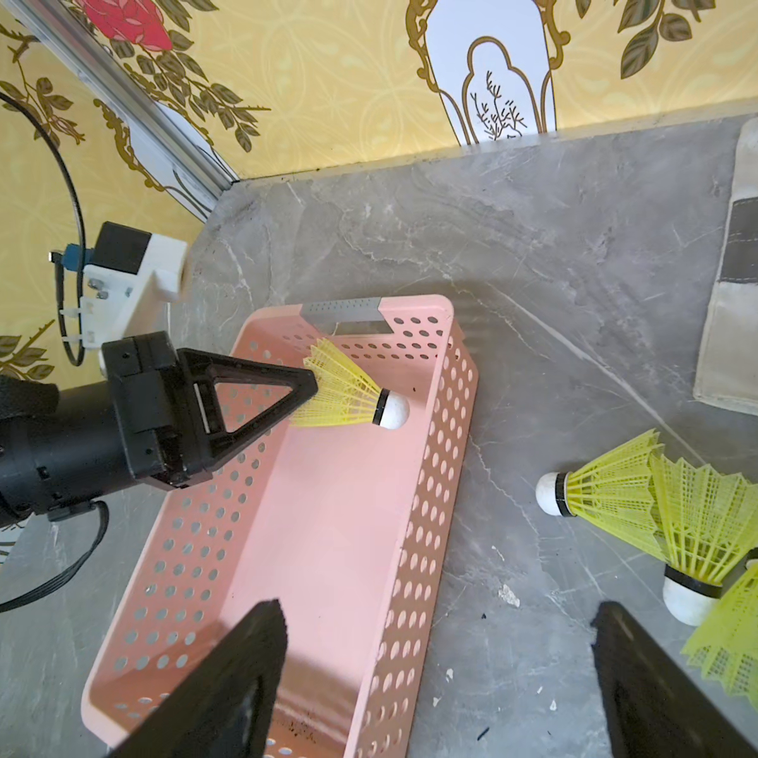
Input: Relative to the gripper in the camera image, which side does the neon yellow plastic shuttlecock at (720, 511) leave unoccupied, right or left?
Output: Left.
Input: Does dragging the neon yellow plastic shuttlecock rightward take it away from the middle of the image?
Output: Yes.
